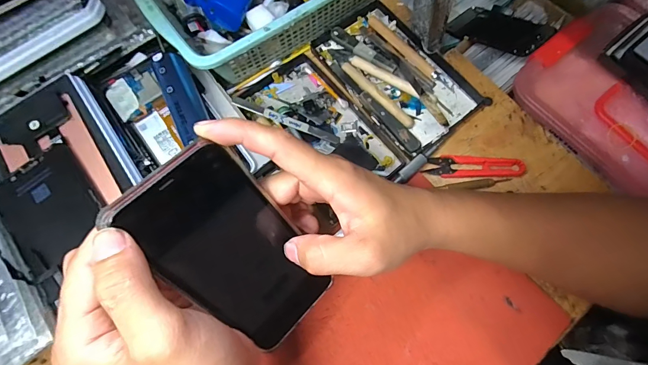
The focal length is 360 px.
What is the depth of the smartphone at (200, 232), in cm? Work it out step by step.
Edge pixels: (147, 176), (306, 313)
Real size across the view ~ 13.7 cm
Size in pixels = sqrt((306 - 147)**2 + (313 - 176)**2) = 210 px
Distance from the camera = focal length * real size / size in pixels = 360 * 13.7 / 210 = 23.5 cm
